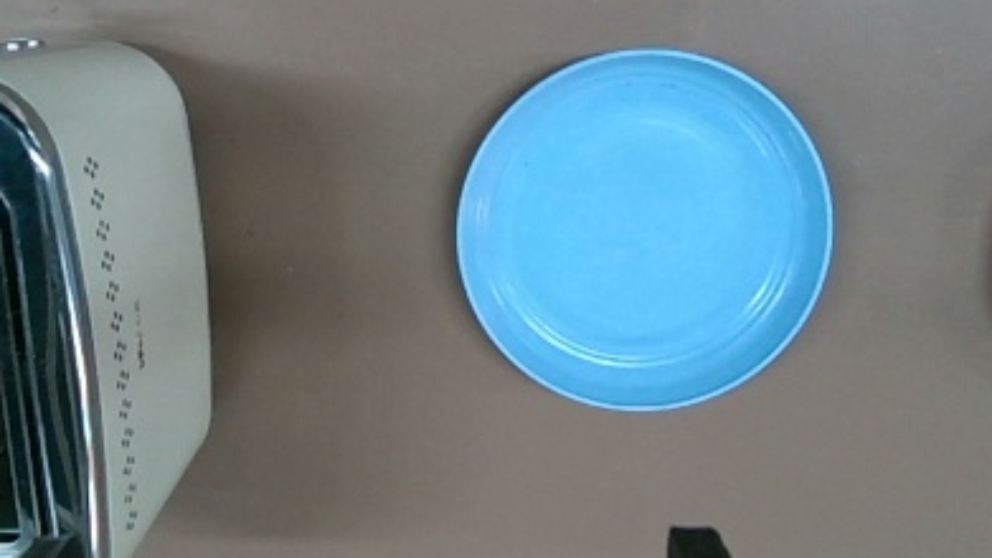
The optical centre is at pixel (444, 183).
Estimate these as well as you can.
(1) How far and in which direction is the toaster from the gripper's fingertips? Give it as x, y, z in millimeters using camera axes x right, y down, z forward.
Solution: -154, -57, 202
